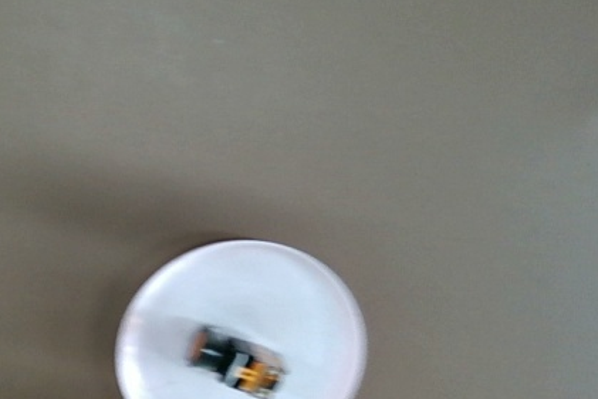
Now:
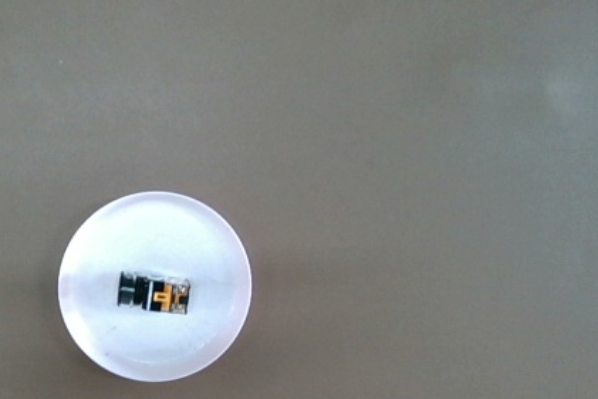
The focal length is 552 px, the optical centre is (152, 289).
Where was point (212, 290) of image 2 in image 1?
[301, 373]
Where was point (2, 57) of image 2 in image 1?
[142, 12]
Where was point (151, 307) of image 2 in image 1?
[230, 381]
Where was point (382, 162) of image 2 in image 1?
[554, 285]
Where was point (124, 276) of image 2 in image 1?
[209, 333]
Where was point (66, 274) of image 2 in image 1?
[136, 308]
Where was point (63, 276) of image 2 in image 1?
[132, 309]
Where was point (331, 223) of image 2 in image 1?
[466, 337]
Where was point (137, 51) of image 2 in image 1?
[316, 59]
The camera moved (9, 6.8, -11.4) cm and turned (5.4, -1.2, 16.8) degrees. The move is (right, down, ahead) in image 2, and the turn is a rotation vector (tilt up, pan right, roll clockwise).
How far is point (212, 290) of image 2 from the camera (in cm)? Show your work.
Match in image 1: (301, 373)
Lens distortion: small
Without the rotation = (301, 373) rotated by (-5.4, 1.2, -16.8) degrees = (342, 377)
Parallax in x = 342 - 212 = 130 px
Pixels from centre = 342 - 152 = 190 px
Depth = (focal length * move right - pixels from centre * move ahead) / parallax = (552 * 9 - 190 * (-11.4)) / 130 = (4968 - (-2166)) / 130 = 7134 / 130 = 54.9 cm
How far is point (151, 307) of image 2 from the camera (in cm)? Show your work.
Match in image 1: (230, 381)
Lens distortion: small
Without the rotation = (230, 381) rotated by (-5.4, 1.2, -16.8) degrees = (275, 406)
Parallax in x = 275 - 151 = 124 px
Pixels from centre = 275 - 152 = 123 px
Depth = (focal length * move right - pixels from centre * move ahead) / parallax = (552 * 9 - 123 * (-11.4)) / 124 = (4968 - (-1402.2)) / 124 = 6370.2 / 124 = 51.4 cm
